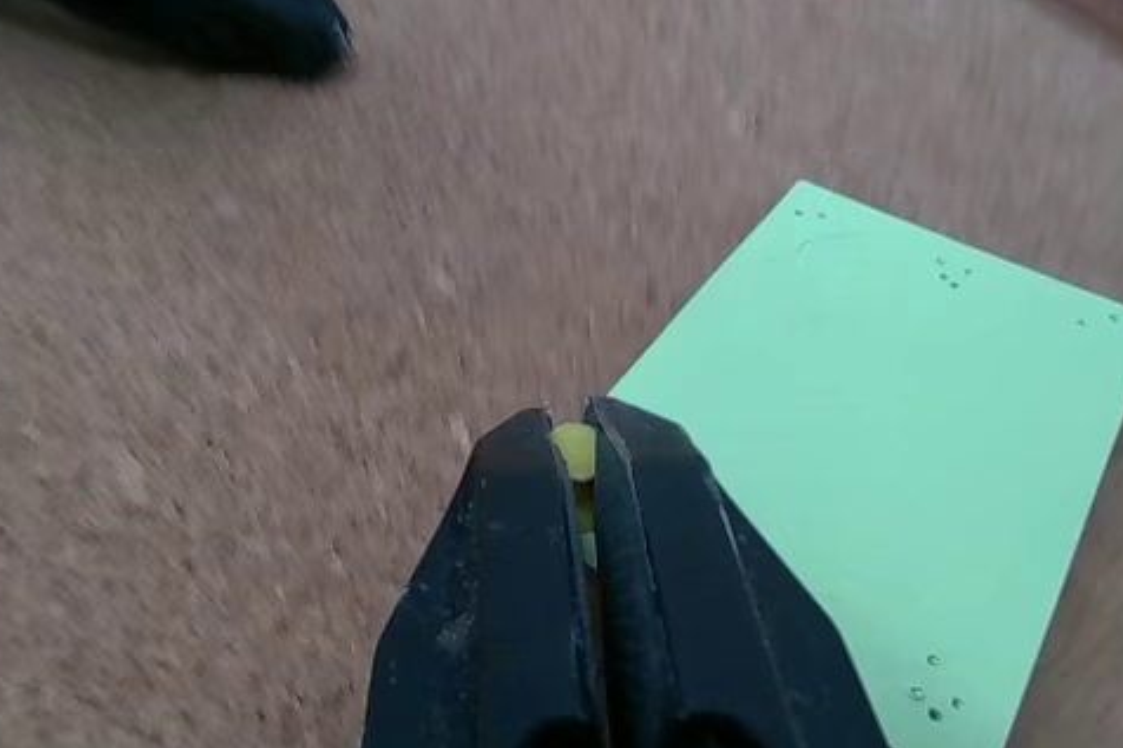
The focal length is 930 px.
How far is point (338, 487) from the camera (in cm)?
11.6
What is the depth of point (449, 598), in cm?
7.1
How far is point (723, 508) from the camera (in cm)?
7.7
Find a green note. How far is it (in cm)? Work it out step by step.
Position in the image: (904, 397)
Edge pixels: (622, 382), (1071, 556)
Size in pixels = √((1071 − 622)² + (556 − 382)²) = 482 px
Physical size ≈ 5.8 cm
Distance = focal length × physical size / size in pixels = 930 × 5.8 / 482 = 11.2 cm
